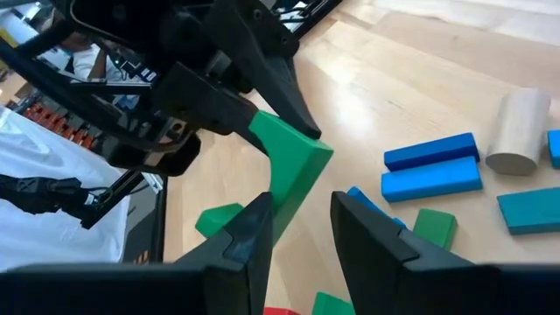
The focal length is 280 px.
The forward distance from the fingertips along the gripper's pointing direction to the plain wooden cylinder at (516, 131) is 101 millimeters.
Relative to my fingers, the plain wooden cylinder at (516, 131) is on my right.
